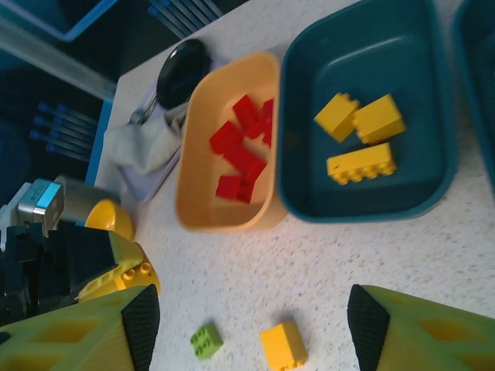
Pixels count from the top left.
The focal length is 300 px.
Q1. Figure out whether the yellow brick at pixel x=126, y=275 lies left or right of the hand. Tell me briefly.
A1. From what I can see, left.

Q2. fingertips to the yellow brick at pixel x=126, y=275, forward component along the gripper's axis only in inches? Answer in a sentence.
A2. The yellow brick at pixel x=126, y=275 is 5.5 in ahead.

